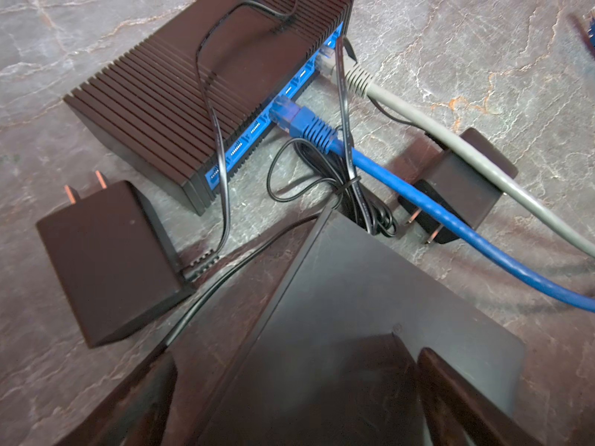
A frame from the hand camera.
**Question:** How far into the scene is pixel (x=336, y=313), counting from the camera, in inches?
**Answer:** 3.8

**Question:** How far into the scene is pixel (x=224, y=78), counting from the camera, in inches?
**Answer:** 4.6

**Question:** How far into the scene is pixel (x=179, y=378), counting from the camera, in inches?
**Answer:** 4.2

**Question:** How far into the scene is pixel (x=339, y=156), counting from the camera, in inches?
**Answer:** 4.9

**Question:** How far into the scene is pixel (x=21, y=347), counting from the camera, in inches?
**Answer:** 3.9

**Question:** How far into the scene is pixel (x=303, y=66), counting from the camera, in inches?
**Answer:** 5.2

